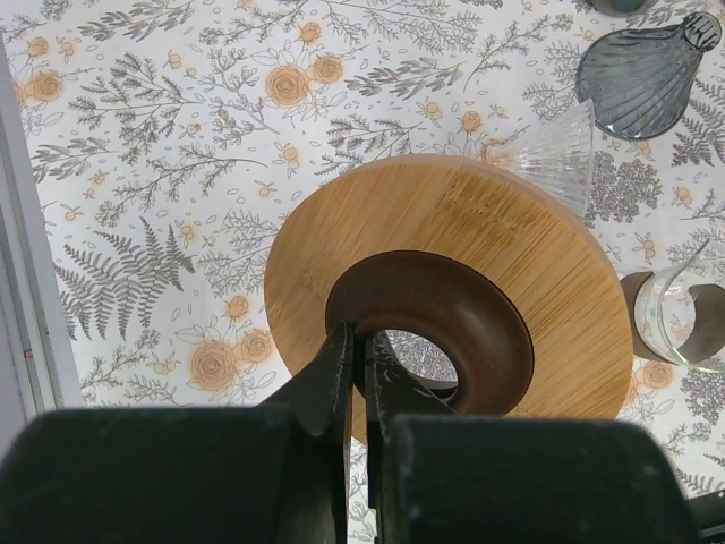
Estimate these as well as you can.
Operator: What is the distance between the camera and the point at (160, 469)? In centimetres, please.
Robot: Approximately 3.1 cm.
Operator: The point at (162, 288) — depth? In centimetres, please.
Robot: Maybe 39.6 cm.
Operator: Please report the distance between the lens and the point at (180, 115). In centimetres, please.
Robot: Estimated at 40.6 cm.
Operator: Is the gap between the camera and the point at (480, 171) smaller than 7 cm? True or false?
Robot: false
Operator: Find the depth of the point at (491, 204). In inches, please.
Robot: It's roughly 4.6 in from the lens.
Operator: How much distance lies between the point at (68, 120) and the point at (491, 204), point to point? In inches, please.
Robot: The distance is about 17.2 in.
